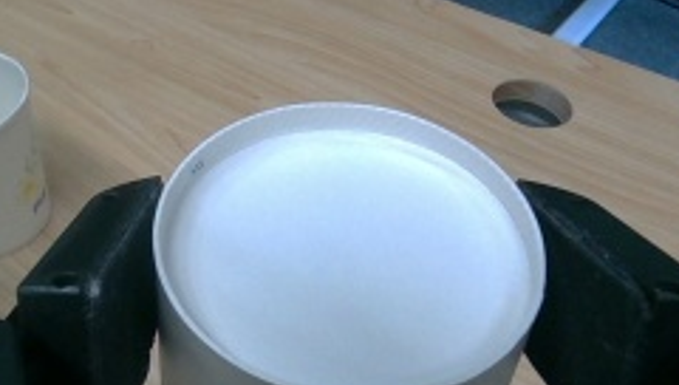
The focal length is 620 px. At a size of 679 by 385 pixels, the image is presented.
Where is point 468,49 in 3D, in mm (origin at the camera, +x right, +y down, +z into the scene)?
(89, -101, 446)

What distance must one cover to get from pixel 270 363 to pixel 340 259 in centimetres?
1.8

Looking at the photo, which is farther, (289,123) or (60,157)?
(60,157)

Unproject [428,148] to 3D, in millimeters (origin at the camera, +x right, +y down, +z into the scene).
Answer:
(14, -7, 99)

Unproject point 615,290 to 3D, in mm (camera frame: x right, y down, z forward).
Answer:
(33, 12, 77)

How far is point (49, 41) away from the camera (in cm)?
41.7

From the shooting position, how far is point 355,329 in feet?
0.251

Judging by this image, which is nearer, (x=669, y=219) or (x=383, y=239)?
(x=383, y=239)

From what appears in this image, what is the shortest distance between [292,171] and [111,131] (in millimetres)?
295

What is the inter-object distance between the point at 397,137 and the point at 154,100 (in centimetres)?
31.1

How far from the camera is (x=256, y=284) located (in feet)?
0.260

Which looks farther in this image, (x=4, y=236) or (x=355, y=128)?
(x=4, y=236)

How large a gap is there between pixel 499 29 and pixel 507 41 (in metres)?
0.015

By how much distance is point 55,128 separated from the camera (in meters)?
0.353

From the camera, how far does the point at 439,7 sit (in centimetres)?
48.5

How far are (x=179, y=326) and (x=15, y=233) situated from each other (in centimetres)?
24.6

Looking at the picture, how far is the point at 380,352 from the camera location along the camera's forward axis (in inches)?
2.96

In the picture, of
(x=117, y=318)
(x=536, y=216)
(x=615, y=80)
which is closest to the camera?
(x=117, y=318)

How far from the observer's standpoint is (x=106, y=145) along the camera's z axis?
0.347m

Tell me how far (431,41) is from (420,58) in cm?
2.5

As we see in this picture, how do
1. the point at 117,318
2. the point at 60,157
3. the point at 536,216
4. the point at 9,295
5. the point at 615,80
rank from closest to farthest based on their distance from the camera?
1. the point at 117,318
2. the point at 536,216
3. the point at 9,295
4. the point at 60,157
5. the point at 615,80

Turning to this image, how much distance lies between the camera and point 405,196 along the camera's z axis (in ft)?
0.303

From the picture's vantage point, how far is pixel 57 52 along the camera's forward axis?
408mm
